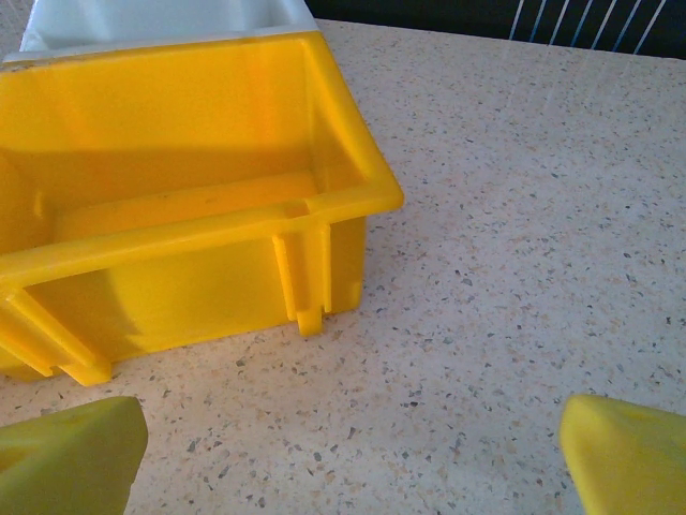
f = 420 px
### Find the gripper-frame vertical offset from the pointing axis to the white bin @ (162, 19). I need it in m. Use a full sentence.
The tool-frame vertical offset from the gripper line to the white bin @ (162, 19) comes out to 0.094 metres up.

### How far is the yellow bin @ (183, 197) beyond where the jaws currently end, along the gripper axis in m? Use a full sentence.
The remaining forward travel before the fingers are even with the yellow bin @ (183, 197) is 0.158 metres.

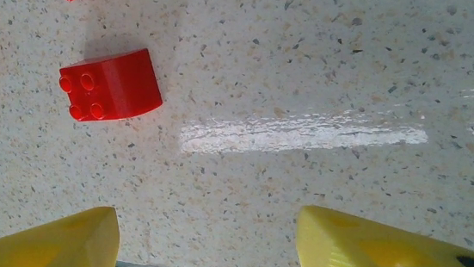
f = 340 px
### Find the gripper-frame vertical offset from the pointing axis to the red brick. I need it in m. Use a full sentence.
The tool-frame vertical offset from the gripper line to the red brick comes out to 0.002 metres up.

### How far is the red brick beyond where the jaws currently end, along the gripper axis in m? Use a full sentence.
The remaining forward travel before the fingers are even with the red brick is 0.087 metres.

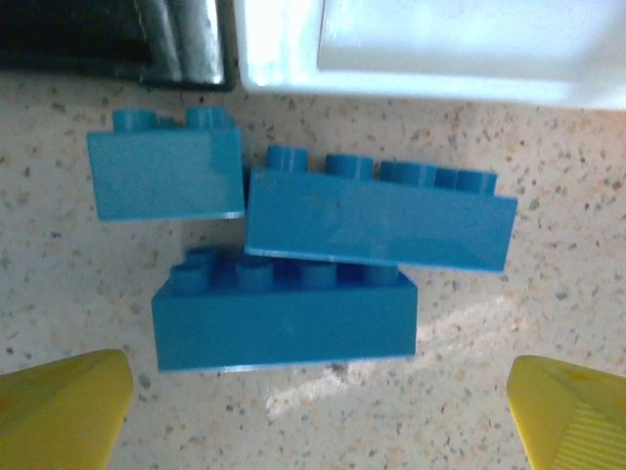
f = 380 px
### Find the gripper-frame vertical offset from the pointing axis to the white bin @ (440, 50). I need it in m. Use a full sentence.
The tool-frame vertical offset from the gripper line to the white bin @ (440, 50) comes out to 0.071 metres up.

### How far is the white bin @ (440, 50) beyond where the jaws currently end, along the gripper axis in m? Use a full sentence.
The remaining forward travel before the fingers are even with the white bin @ (440, 50) is 0.017 metres.

